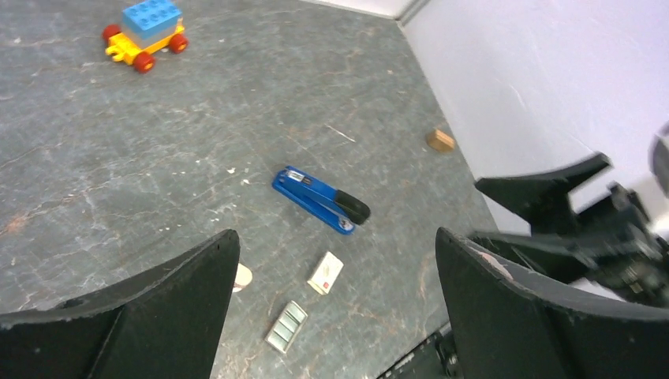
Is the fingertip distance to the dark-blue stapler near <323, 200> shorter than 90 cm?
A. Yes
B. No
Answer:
A. Yes
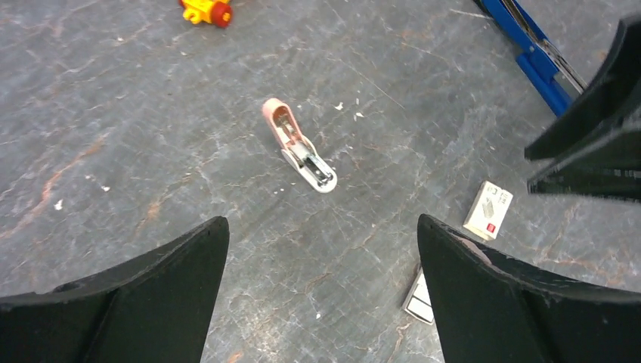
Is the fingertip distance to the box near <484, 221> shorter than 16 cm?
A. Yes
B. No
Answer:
B. No
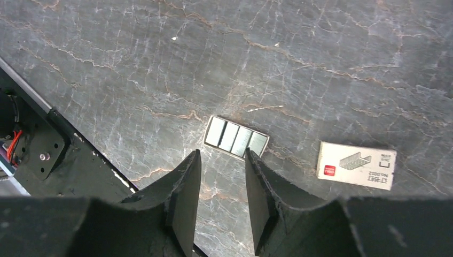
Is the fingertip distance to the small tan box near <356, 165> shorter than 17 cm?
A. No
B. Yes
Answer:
B. Yes
